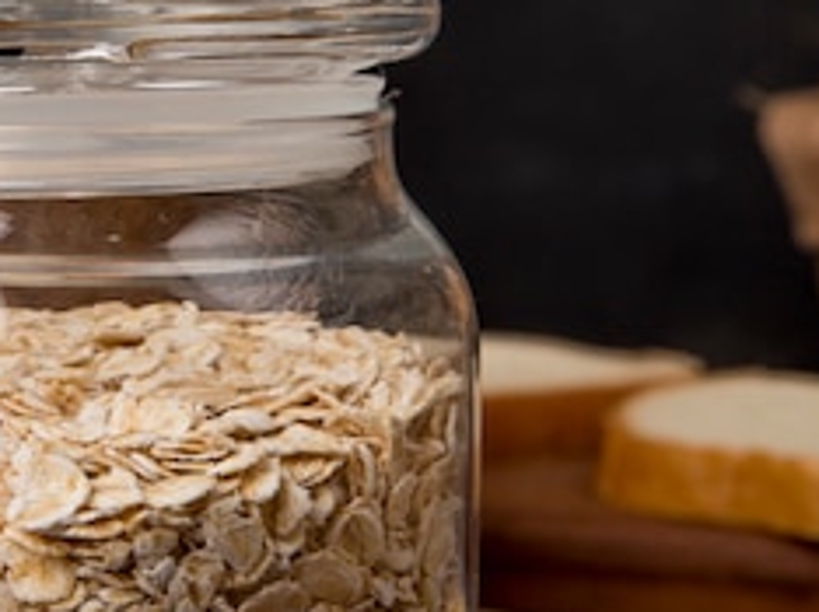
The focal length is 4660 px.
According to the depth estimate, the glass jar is 53.1 cm from the camera.
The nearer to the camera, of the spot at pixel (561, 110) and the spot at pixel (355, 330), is the spot at pixel (355, 330).
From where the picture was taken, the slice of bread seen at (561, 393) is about 85.4 cm away.
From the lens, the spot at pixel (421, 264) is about 58.0 cm away.
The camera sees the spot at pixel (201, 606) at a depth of 53.0 cm.
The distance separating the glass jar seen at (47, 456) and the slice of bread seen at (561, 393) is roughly 33.6 cm.
